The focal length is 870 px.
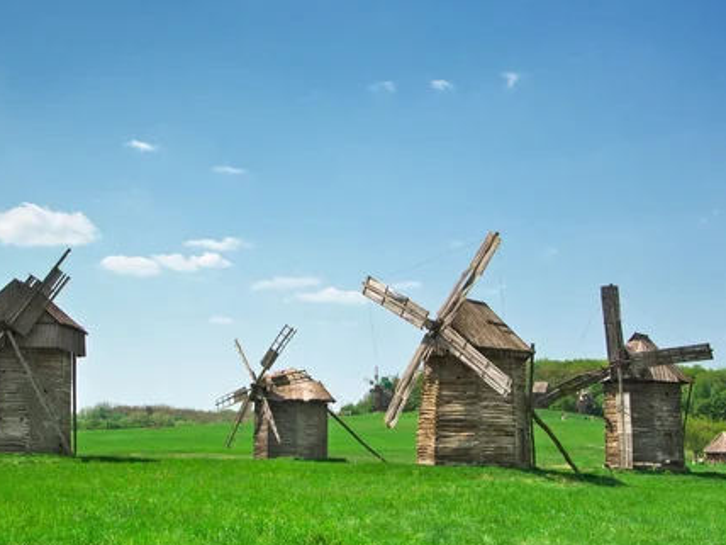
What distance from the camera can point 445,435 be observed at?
41307 mm

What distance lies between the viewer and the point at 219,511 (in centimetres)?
2088

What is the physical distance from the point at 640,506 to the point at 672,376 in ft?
87.0

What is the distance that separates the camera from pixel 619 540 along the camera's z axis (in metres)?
20.7

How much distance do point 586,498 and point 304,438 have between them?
26.6 meters

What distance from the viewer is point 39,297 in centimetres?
4572

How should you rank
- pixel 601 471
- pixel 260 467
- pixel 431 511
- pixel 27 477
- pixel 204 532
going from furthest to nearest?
pixel 601 471
pixel 260 467
pixel 27 477
pixel 431 511
pixel 204 532

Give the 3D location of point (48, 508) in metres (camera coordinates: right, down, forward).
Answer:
(-7.25, 5.44, 19.82)

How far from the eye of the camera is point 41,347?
44.8 meters

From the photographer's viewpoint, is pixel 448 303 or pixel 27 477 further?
pixel 448 303

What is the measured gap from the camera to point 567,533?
21.2m

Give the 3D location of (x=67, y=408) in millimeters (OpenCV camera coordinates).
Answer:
(-15769, 7237, 45931)

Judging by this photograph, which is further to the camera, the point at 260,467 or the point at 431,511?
the point at 260,467

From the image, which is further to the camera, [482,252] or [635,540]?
[482,252]

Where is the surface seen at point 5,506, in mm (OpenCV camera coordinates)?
(-8238, 5405, 19811)

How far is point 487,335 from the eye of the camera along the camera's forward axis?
1690 inches

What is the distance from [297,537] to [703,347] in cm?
3648

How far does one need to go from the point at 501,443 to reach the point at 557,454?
38170mm

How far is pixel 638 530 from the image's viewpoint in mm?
22314

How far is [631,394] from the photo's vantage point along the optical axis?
175ft

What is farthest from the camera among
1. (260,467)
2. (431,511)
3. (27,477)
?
(260,467)

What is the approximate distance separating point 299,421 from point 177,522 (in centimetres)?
3566

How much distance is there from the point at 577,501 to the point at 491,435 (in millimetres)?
12657
